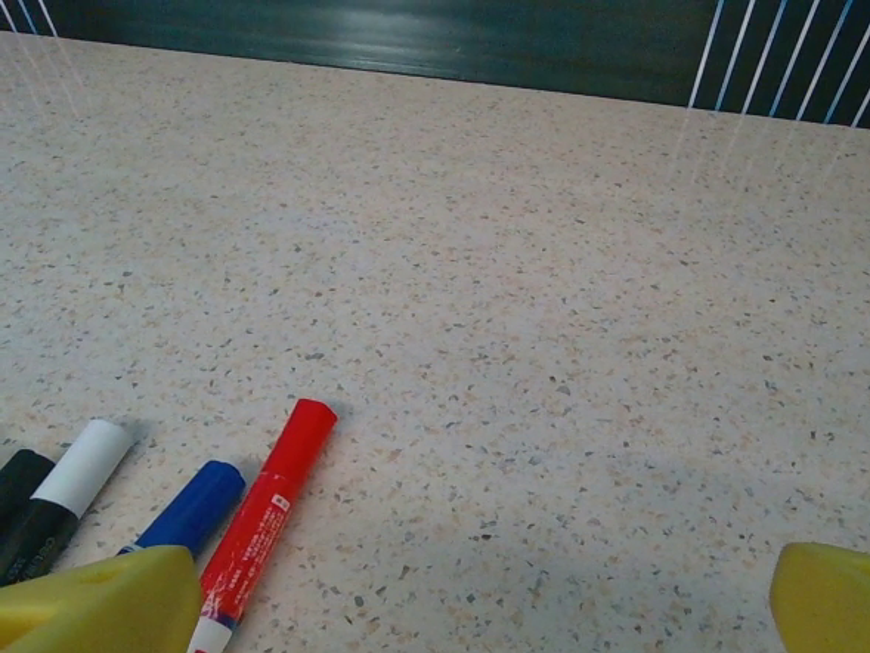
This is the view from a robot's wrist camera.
Operator: how far ahead of the gripper tips is the blue cap near (209, 498) along its axis
a) 19 millimetres
b) 37 millimetres
c) 136 millimetres
d) 70 millimetres
Robot: d) 70 millimetres
Operator: Relative to my fingertips, how far to the side is the blue cap near (209, 498)?
a) left by 83 millimetres
b) right by 83 millimetres
Robot: a) left by 83 millimetres
Operator: Operator check: the red cap near (303, 436) left or right of TCP?
a) left
b) right
Robot: a) left
Operator: How big is the sideways gap from the hand to the white cap near (77, 479), and which way?
a) left by 127 millimetres
b) right by 127 millimetres
Robot: a) left by 127 millimetres
